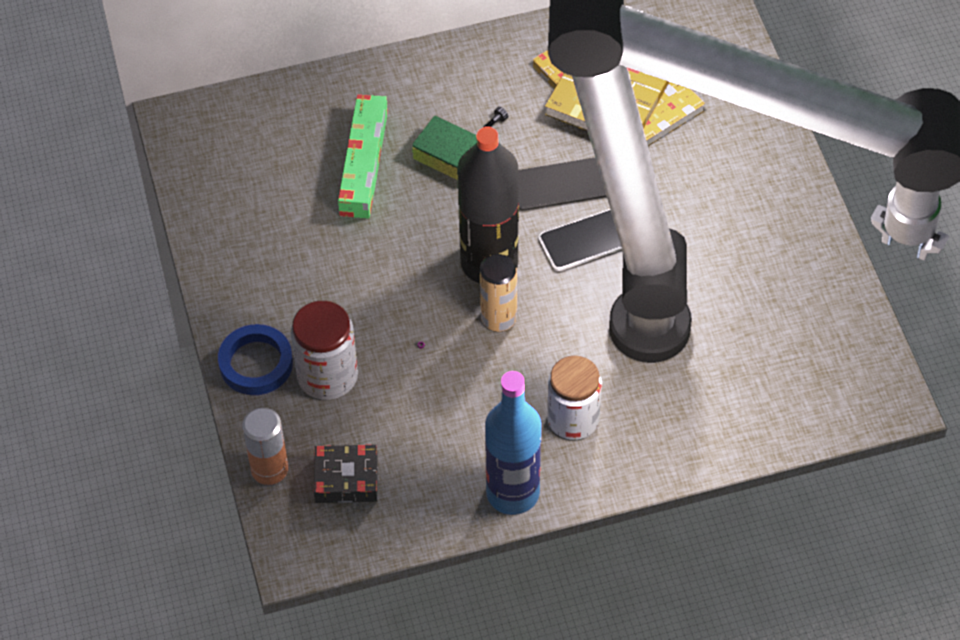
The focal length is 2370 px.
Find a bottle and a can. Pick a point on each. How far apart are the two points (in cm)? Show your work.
Bottle: at (512, 450), depth ≈ 318.8 cm
Can: at (265, 446), depth ≈ 327.6 cm
Difference in the image plane ≈ 34.0 cm
Depth difference = 327.6 - 318.8 = 8.8 cm
Distance = √(difference in the image plane² + depth difference²) = √(34.0² + 8.8²) = 35.1 cm
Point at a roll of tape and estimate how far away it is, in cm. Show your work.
Position in the image: (256, 382)
Opposite edges: (219, 367), (291, 352)
Span in the image = √((291 - 219)² + (367 - 352)²) = 74 px
True span ≈ 10.7 cm
Depth = focal length × true span / span in the image = 2370 × 10.7 / 74 = 342.7 cm
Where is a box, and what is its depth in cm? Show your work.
Position in the image: (345, 473)
Opposite edges: (314, 473), (377, 473)
Span in the image = 377 - 314 = 63 px
True span ≈ 8.9 cm
Depth = focal length × true span / span in the image = 2370 × 8.9 / 63 = 334.8 cm
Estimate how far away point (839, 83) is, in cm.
299.9
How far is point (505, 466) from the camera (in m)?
3.227
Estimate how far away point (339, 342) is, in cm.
333.7
